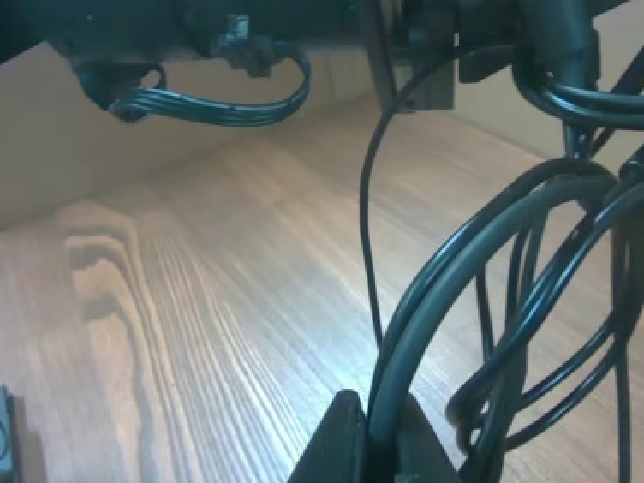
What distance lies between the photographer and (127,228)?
858 mm

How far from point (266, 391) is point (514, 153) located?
1.733 ft

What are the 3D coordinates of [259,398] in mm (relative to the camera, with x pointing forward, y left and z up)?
(555, 58, -151)

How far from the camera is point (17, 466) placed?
53.3cm

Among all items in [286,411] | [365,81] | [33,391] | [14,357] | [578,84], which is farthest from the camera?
[365,81]

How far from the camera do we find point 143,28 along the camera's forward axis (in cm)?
17.3

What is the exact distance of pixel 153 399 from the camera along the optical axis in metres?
0.582

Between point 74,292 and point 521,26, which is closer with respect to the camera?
point 521,26

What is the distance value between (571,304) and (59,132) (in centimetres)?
78.2

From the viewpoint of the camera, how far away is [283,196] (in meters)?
0.855

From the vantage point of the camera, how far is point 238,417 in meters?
0.542

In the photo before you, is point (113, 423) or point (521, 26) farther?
point (113, 423)

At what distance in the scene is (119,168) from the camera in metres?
0.963

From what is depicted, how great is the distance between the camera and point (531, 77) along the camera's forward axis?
14.6 cm

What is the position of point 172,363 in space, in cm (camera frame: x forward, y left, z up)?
(61.6, 15.7, -12.9)

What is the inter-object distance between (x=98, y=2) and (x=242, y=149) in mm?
849

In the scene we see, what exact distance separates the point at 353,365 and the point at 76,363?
31.3 centimetres

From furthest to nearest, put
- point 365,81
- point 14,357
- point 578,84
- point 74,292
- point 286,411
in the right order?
point 365,81, point 74,292, point 14,357, point 286,411, point 578,84

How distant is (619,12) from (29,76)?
0.808 metres

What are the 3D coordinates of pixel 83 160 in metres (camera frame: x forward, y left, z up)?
(0.931, 0.382, 0.133)

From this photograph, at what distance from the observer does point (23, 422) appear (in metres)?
0.594

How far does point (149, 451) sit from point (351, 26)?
1.574 feet

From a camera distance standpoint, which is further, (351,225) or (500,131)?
(500,131)
